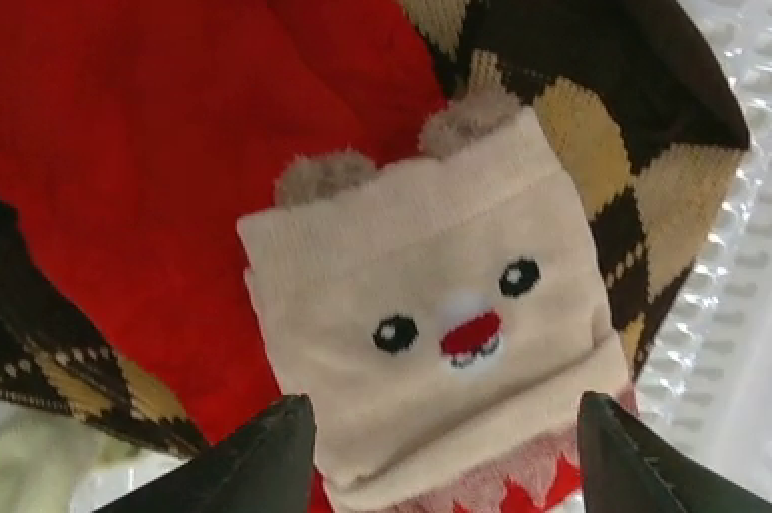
Input: how much do we shift the wrist sideways to center the fingers on the red sock at x=87, y=93
(in m) A rough figure will do. Tell me briefly.
Output: For the red sock at x=87, y=93: 0.07 m to the left.
Input: remaining gripper advance to the red sock at x=87, y=93, in m? A rough figure will do. Tell me briefly.
Output: 0.05 m more.
